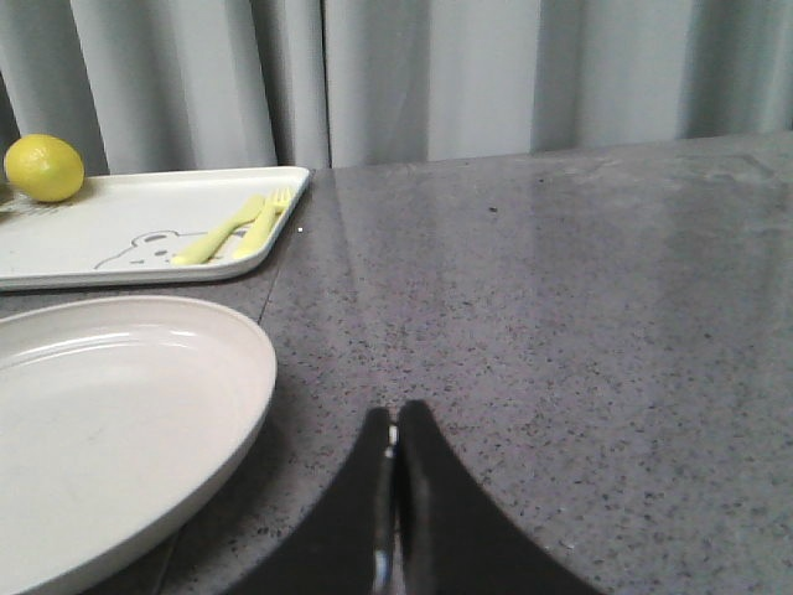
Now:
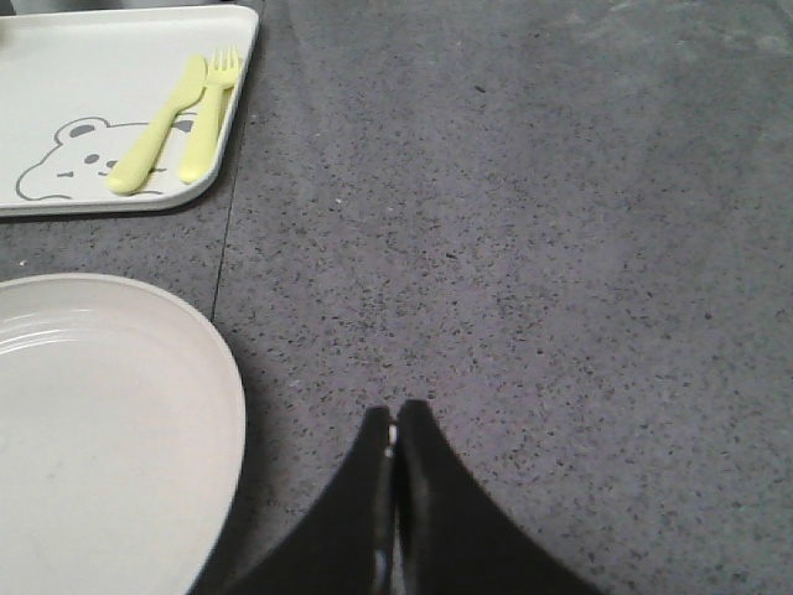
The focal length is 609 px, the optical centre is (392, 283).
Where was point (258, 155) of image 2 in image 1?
[301, 249]
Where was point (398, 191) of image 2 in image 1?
[421, 267]
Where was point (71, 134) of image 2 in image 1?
[146, 240]
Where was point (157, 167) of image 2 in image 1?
[215, 256]
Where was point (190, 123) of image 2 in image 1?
[245, 231]
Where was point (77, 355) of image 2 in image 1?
[129, 365]
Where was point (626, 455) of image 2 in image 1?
[635, 426]
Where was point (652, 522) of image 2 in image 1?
[664, 471]
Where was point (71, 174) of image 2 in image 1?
[142, 261]
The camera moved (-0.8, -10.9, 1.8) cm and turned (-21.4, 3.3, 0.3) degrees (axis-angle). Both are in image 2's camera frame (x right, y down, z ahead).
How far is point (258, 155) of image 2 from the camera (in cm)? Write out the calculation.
Match in image 1: (301, 249)
Lens distortion: small
With the camera's turn undone = (301, 249) rotated by (21.4, -3.3, -0.3) degrees = (253, 3)
Shift in y = 3 - 155 = -152 px
Pixels from centre = 3 - 283 = -280 px
Depth = (focal length * move down - pixels from centre * move ahead) / shift = (609 * (-10.9) - (-280) * 1.8) / (-152) = (-6638.1 - (-504)) / (-152) = -6134.1 / (-152) = 40.4 cm
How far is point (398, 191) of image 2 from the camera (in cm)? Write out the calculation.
Match in image 1: (421, 267)
Lens distortion: small
With the camera's turn undone = (421, 267) rotated by (21.4, -3.3, -0.3) degrees = (386, 26)
Shift in y = 26 - 191 = -165 px
Pixels from centre = 26 - 283 = -257 px
Depth = (focal length * move down - pixels from centre * move ahead) / shift = (609 * (-10.9) - (-257) * 1.8) / (-165) = (-6638.1 - (-462.6)) / (-165) = -6175.5 / (-165) = 37.4 cm
